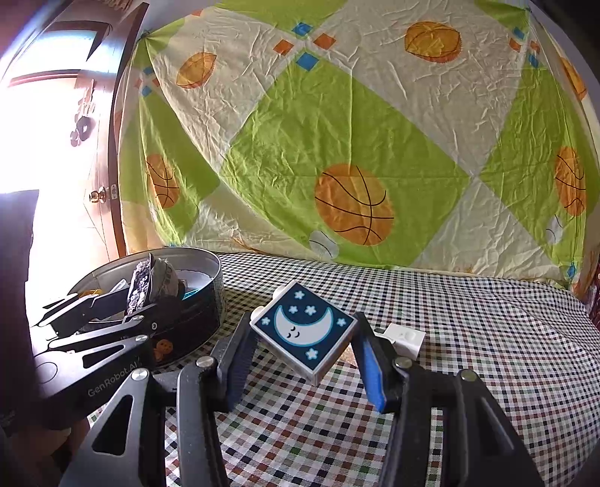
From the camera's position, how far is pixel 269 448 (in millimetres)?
130

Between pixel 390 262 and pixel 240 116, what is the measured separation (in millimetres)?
444

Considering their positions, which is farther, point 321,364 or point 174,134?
point 174,134

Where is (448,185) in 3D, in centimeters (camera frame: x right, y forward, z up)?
(26.9, 34.9, 13.3)

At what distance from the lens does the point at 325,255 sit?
49.8 cm

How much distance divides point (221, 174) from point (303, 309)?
1.591ft

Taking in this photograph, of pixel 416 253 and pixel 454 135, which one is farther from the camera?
pixel 416 253

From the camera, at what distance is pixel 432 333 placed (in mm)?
255

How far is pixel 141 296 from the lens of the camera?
13.9cm

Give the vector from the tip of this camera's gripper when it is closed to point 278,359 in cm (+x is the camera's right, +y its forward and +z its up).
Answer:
(-2.8, 10.1, -7.3)

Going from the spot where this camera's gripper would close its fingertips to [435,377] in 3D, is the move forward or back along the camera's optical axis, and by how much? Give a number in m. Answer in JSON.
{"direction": "back", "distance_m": 0.062}

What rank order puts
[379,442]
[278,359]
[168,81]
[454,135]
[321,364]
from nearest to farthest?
[321,364]
[379,442]
[278,359]
[454,135]
[168,81]

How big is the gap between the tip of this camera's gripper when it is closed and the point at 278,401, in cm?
10.6

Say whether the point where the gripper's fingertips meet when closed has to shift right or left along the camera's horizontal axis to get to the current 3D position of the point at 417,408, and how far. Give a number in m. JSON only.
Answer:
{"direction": "right", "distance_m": 0.032}

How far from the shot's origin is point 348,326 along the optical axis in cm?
9.5

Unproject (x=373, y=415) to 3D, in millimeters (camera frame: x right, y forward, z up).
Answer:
(61, 157, -135)

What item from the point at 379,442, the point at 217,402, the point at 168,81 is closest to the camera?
the point at 217,402

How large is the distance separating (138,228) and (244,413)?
0.721 metres

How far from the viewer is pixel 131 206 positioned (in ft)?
1.940

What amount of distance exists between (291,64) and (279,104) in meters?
0.099

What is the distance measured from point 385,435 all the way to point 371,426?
1.6cm

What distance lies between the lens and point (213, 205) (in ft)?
1.731

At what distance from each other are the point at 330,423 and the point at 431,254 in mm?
378

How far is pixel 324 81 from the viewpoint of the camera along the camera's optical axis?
0.345 meters

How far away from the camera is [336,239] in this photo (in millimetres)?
467

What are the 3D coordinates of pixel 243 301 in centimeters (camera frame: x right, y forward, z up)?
(-9.2, 34.8, -6.8)

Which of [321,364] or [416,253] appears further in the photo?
[416,253]
